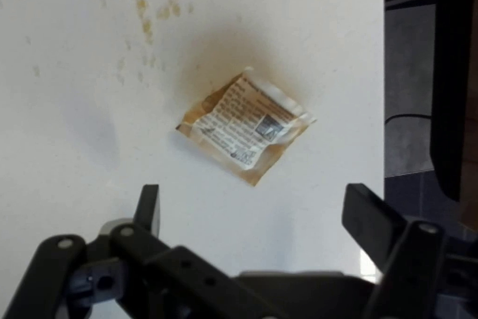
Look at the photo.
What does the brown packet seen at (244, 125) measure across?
approx. 49 mm
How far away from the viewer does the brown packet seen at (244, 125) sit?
approx. 170 mm
